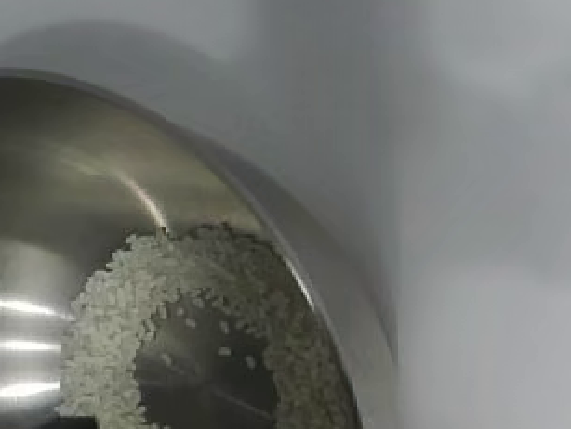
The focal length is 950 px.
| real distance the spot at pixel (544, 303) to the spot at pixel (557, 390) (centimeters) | 2.8 |
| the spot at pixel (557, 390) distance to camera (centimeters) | 29.4 |
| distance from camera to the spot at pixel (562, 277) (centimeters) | 29.3 |
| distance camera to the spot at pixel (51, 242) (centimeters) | 34.5 |
